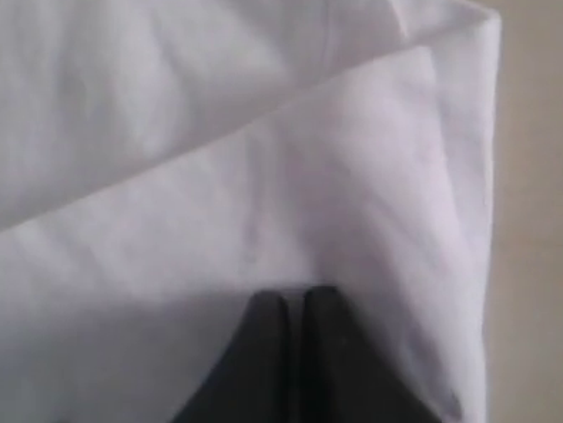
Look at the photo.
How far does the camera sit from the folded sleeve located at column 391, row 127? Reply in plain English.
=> In this image, the depth of the folded sleeve located at column 391, row 127 is roughly 121 mm.
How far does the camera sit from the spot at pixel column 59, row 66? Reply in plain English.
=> In this image, the depth of the spot at pixel column 59, row 66 is roughly 143 mm.
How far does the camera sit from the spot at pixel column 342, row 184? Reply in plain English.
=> In this image, the depth of the spot at pixel column 342, row 184 is roughly 122 mm.
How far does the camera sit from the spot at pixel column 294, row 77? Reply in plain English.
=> In this image, the depth of the spot at pixel column 294, row 77 is roughly 132 mm.
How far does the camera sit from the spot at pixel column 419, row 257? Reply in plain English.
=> In this image, the depth of the spot at pixel column 419, row 257 is roughly 117 mm.
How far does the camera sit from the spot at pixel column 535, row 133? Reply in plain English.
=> In this image, the depth of the spot at pixel column 535, row 133 is roughly 125 mm.
